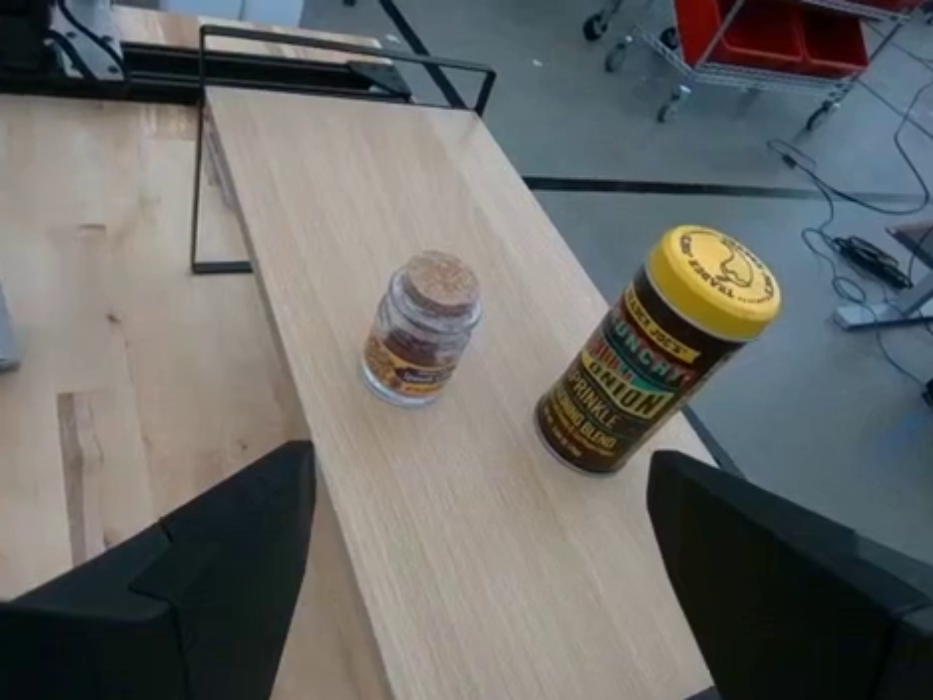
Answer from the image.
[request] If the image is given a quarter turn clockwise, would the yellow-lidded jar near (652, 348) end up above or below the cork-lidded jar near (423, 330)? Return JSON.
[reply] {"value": "below"}
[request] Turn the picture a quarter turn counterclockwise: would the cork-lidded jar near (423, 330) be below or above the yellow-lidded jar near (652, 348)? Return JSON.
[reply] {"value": "below"}
